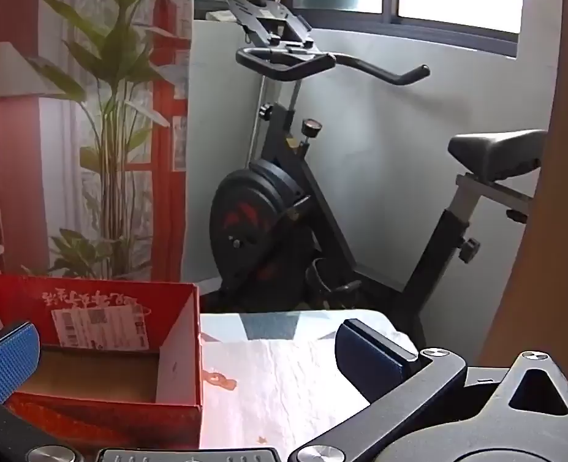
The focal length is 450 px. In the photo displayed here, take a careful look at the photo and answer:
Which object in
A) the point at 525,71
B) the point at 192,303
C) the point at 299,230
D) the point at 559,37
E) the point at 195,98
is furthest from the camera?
the point at 195,98

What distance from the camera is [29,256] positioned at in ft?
3.254

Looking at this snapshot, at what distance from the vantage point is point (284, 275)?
1.379 metres

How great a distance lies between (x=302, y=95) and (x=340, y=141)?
209 millimetres

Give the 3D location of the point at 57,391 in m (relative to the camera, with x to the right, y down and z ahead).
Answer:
(-0.291, 0.218, 0.528)

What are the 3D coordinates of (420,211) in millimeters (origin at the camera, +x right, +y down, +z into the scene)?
(403, -55, 1302)

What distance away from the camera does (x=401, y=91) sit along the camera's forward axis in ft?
4.187

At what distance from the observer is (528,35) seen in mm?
950

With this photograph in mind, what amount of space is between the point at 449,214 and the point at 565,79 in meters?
0.524

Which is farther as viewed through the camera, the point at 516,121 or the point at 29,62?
the point at 516,121

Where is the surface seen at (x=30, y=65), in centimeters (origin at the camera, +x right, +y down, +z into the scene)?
(-53.2, -36.2, 83.1)

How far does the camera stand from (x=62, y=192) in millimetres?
992

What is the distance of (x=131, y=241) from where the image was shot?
116.7cm

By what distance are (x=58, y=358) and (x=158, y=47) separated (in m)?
0.770

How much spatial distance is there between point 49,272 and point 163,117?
493 mm

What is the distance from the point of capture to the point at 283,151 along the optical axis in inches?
51.20

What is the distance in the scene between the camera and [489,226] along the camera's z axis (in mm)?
1132

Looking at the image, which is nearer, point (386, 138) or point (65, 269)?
point (65, 269)

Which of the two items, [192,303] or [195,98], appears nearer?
[192,303]

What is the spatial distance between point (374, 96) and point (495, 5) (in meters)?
0.491

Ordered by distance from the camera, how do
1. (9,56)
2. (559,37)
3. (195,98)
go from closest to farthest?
1. (9,56)
2. (559,37)
3. (195,98)

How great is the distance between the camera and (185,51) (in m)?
1.073

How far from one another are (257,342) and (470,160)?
539 mm
